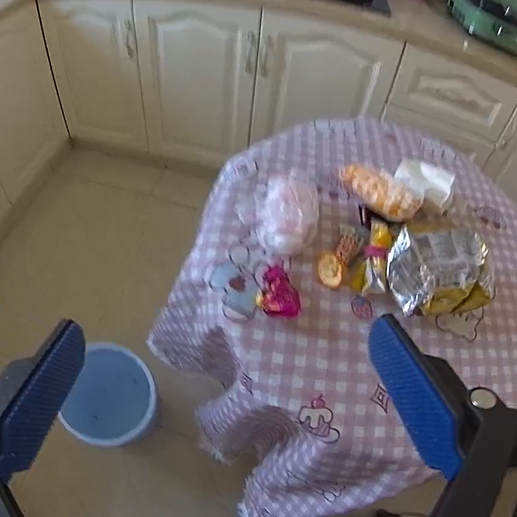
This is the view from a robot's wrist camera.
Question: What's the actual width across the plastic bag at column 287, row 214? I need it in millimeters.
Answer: 76mm

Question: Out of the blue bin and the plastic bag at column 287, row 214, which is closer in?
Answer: The plastic bag

